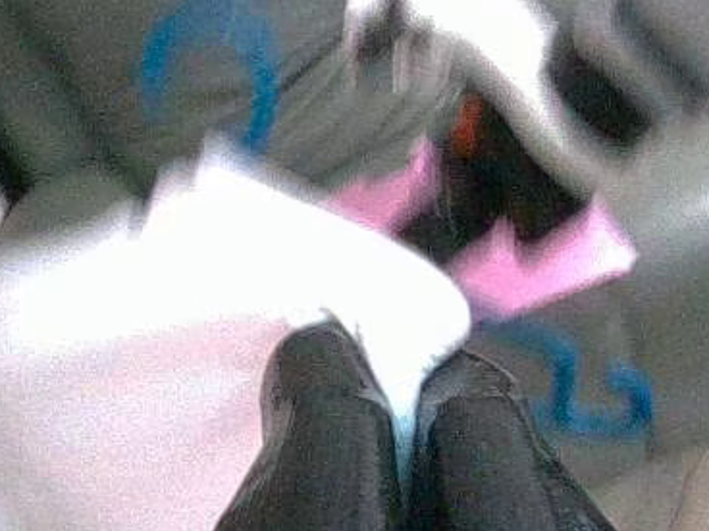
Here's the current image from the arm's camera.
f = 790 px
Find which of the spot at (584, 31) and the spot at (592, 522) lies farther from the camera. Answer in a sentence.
The more distant is the spot at (584, 31).

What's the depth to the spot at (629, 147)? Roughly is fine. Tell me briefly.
Roughly 10in.

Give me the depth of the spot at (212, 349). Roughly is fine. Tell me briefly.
Close to 5in.

